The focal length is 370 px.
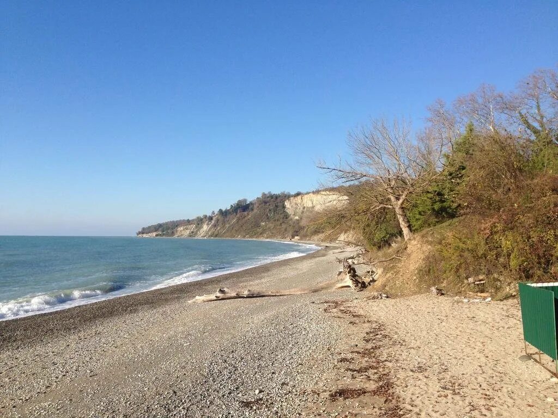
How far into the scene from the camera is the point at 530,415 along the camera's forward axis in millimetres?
4680

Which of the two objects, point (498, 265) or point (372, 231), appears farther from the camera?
point (372, 231)

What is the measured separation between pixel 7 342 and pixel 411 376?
11724 millimetres

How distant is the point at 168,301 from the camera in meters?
17.2

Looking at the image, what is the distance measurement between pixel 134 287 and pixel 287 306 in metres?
14.0

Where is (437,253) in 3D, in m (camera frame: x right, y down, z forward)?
(5.53, 1.55, 12.95)

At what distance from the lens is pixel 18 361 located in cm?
924

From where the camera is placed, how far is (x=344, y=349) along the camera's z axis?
313 inches

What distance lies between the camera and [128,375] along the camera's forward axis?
7449mm

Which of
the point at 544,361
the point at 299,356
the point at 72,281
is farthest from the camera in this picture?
the point at 72,281

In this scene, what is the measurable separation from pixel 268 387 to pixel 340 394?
126cm

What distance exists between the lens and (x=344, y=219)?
17562 mm

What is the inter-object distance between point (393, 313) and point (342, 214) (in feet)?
24.1

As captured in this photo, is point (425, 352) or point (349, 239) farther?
point (349, 239)

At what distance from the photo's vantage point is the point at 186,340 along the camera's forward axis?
9.66 metres

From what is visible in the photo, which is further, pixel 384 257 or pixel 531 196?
pixel 384 257

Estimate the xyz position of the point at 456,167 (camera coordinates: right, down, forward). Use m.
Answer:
(7.36, -1.73, 15.38)

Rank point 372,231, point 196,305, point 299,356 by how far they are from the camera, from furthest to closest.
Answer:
point 372,231, point 196,305, point 299,356

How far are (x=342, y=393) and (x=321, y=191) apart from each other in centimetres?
1225

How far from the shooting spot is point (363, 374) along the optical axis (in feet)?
21.3

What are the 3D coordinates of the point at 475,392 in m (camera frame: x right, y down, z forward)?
(2.87, 2.68, 5.41)

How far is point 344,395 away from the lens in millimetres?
5750

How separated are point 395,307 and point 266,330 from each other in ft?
13.3
